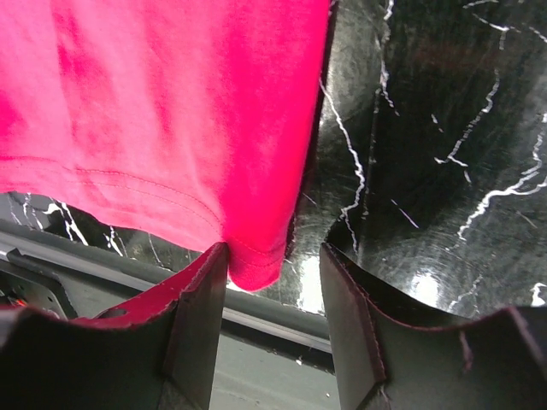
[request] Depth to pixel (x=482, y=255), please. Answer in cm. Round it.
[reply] approx. 12cm
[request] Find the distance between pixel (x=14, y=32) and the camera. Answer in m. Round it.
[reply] approx. 0.16m
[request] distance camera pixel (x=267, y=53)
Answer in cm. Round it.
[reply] approx. 11cm
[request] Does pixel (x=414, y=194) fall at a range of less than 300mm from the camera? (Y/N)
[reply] Y
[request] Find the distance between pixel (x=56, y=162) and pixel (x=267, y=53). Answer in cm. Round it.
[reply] approx. 15cm
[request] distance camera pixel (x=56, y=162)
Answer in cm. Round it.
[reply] approx. 19cm
